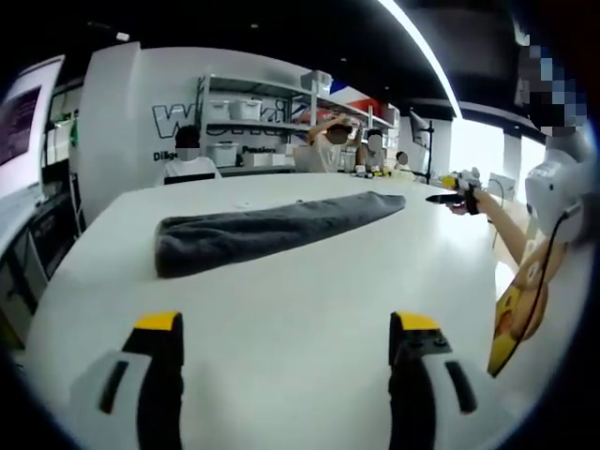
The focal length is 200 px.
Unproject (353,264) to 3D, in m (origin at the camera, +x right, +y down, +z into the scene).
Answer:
(0.082, 0.057, 0.278)

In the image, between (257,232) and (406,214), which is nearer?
(257,232)

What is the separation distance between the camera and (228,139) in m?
2.36

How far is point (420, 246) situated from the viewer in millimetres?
344

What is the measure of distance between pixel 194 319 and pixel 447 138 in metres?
6.53

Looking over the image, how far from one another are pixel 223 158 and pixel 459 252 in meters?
2.49

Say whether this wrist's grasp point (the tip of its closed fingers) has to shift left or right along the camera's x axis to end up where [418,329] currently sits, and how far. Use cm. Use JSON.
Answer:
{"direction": "right", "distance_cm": 6.5}

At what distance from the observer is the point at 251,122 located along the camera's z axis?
211.0 centimetres

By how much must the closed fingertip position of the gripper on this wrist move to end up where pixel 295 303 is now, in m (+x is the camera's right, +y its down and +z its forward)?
(0.000, 0.033, 0.077)

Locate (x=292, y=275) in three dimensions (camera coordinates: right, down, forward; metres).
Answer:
(-0.007, 0.064, 0.250)

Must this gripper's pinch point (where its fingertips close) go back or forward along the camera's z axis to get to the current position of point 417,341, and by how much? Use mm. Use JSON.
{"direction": "back", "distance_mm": 57}

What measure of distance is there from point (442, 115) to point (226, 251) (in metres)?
6.60

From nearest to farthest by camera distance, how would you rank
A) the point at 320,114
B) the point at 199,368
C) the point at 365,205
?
the point at 199,368
the point at 365,205
the point at 320,114

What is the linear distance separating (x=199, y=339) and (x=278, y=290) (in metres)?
0.11

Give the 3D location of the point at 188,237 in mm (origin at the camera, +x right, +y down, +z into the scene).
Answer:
(-168, 18, 273)

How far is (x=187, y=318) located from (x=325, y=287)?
6.32 inches

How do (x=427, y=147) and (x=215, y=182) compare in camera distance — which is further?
(x=427, y=147)

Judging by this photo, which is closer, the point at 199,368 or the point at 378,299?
the point at 199,368

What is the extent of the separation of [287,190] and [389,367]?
697mm

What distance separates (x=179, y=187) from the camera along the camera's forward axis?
2.636ft

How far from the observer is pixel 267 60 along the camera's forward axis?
7.999ft

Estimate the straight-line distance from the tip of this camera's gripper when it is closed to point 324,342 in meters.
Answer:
0.07

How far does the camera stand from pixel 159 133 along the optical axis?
5.747 ft

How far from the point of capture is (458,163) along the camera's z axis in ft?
12.90

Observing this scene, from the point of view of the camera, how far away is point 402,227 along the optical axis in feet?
1.45

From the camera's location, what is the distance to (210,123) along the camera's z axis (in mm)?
2019

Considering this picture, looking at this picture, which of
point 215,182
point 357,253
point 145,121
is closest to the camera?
point 357,253
